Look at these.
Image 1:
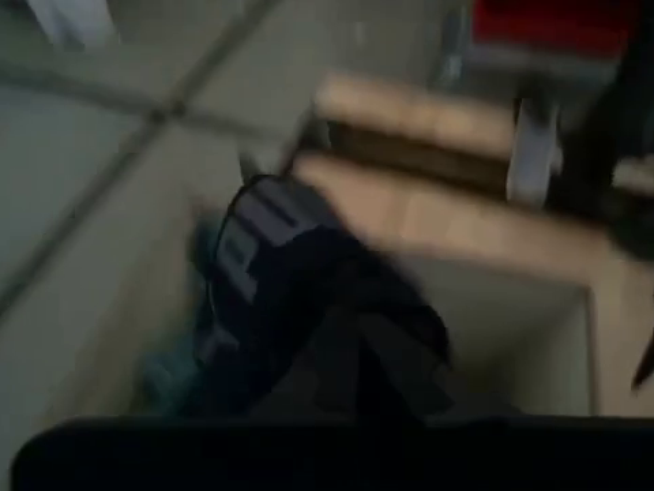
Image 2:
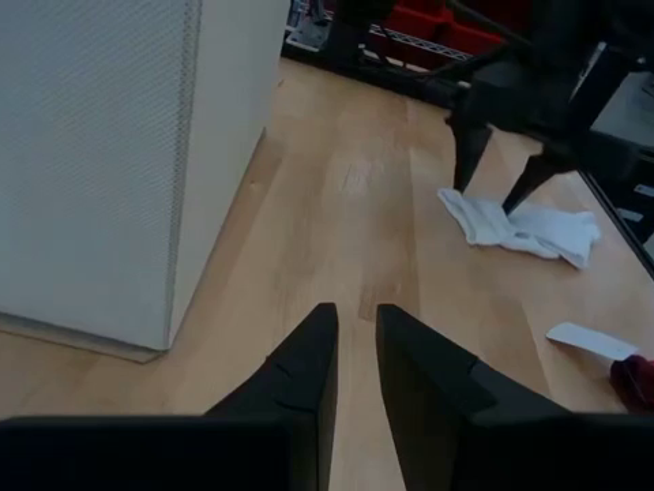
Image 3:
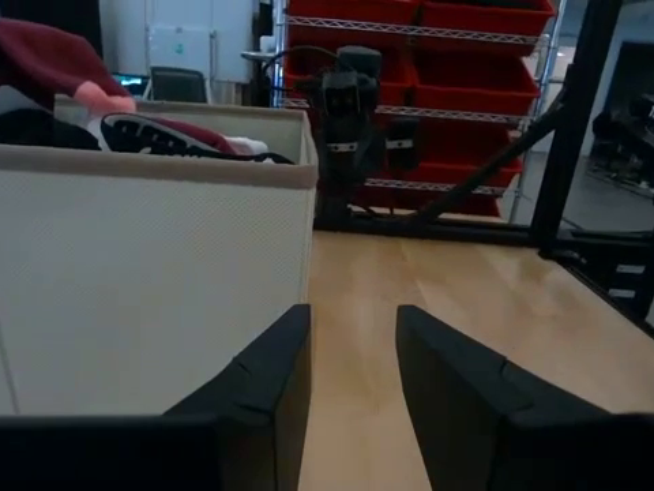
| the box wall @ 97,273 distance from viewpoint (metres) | 0.19 |
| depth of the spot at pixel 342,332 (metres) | 0.44 |
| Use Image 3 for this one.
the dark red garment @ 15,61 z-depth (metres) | 0.26 |
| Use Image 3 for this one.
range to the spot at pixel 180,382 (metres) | 0.21 |
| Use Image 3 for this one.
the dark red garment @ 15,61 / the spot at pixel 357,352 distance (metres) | 0.33 |
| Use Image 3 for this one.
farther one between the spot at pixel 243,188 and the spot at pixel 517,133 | spot at pixel 517,133 |
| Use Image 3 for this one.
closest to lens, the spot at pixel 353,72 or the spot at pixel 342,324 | spot at pixel 342,324 |
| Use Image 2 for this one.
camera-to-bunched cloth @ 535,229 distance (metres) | 0.42 |
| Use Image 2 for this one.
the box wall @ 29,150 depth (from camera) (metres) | 0.15 |
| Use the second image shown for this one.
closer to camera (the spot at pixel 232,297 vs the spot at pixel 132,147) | spot at pixel 132,147 |
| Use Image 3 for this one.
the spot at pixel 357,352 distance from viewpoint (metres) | 0.41 |
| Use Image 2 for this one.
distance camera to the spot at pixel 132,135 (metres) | 0.15 |
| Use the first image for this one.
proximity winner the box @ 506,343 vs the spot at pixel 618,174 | box @ 506,343 |
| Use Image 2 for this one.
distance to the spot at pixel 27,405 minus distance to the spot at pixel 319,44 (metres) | -0.46 |
